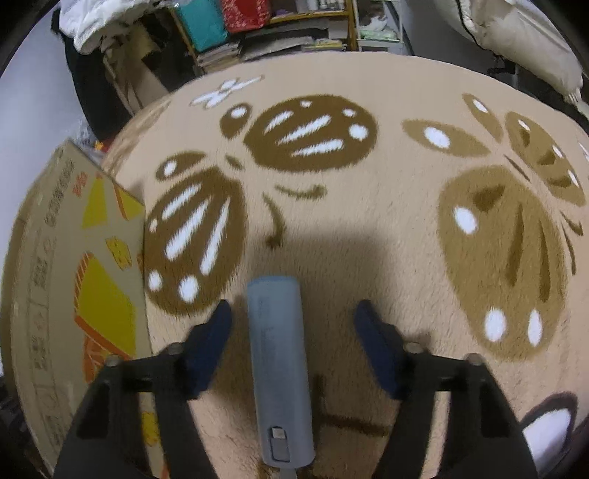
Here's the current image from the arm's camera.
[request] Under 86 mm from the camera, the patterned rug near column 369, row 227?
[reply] No
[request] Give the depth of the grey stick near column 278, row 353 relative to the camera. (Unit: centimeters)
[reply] Approx. 10.0 cm
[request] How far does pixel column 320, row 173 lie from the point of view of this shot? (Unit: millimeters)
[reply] Approx. 162 mm
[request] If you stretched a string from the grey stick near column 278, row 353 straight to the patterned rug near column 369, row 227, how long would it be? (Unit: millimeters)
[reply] Approx. 92 mm
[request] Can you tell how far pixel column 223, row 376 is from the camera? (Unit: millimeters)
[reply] Approx. 118 mm
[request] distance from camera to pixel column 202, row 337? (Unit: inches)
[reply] Approx. 3.3 in
